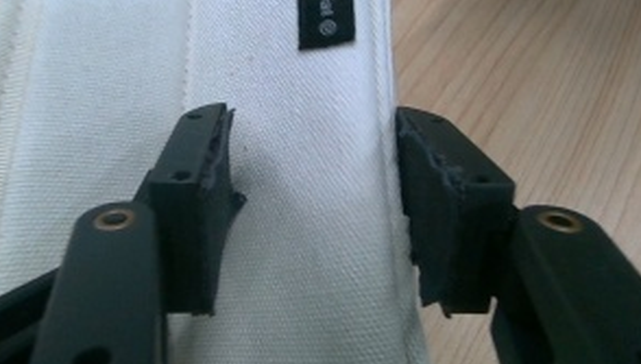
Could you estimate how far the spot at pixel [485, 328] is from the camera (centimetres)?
The camera is 14.1 cm from the spot at pixel [485, 328].

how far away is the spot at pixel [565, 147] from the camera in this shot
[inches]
Approximately 6.6 in.

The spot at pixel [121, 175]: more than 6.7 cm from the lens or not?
yes

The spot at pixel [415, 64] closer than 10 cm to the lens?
no

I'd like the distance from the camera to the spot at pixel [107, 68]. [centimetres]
Its depth is about 13.6 cm.

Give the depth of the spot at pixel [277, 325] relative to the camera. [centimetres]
10.1 cm from the camera.

